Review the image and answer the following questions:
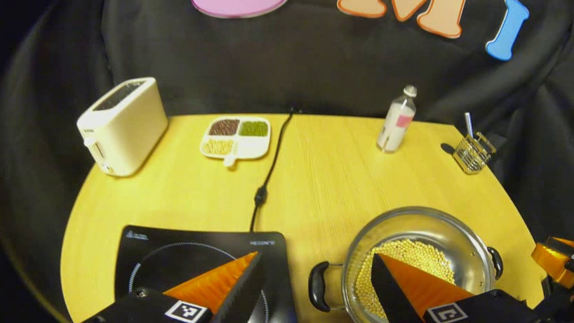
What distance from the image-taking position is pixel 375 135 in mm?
581

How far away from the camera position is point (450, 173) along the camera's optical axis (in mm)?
465

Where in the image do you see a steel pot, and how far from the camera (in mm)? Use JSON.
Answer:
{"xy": [424, 223], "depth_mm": 303}

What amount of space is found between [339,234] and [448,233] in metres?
0.190

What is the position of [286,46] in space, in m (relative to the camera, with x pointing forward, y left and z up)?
(0.477, 0.010, 0.312)

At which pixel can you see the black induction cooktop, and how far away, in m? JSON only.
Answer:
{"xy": [186, 251], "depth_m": 0.273}

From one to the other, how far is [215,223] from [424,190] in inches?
17.20

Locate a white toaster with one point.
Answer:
[121, 125]

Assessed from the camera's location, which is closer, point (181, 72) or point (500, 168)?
point (181, 72)

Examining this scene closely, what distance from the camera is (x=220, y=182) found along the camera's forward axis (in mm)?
441

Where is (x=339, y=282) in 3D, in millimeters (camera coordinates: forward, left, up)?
(286, -72, -207)

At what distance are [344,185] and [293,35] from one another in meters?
0.407

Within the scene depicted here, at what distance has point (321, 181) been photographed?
45.0 cm

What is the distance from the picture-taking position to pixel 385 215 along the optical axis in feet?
0.970

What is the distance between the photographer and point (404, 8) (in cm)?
34.8

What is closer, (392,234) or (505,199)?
(392,234)

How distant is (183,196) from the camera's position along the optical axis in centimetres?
40.7

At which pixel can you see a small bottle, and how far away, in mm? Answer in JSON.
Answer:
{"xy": [396, 118], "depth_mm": 451}

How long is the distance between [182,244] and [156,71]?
51.7 centimetres

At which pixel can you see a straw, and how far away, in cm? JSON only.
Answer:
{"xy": [469, 123], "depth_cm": 44.3}

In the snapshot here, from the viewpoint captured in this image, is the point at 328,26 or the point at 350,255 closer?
the point at 350,255

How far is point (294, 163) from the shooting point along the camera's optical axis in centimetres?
49.0
